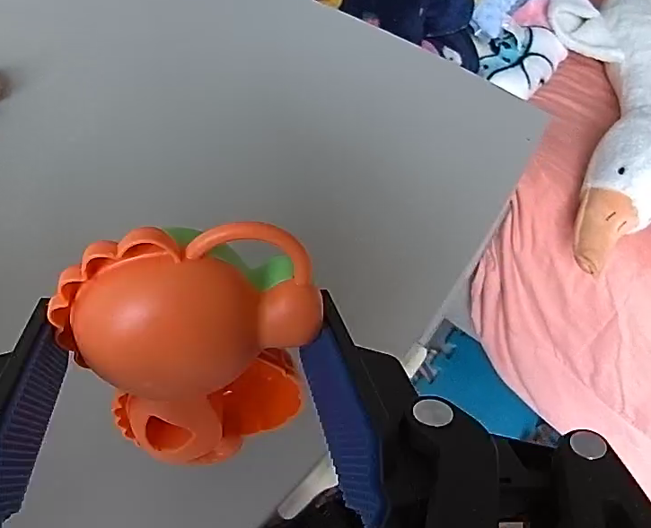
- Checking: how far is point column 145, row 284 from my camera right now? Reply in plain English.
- Point column 145, row 284 sits 0.095 meters from the camera.
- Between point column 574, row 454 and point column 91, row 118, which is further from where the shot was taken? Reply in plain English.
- Measured from the camera, the farther of point column 91, row 118 and point column 574, row 454 is point column 91, row 118.
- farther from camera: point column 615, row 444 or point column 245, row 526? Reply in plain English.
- Between point column 615, row 444 and point column 245, row 526, the one lying at greater depth is point column 615, row 444.
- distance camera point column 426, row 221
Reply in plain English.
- From where the picture was taken, point column 426, row 221 is about 0.290 meters away.
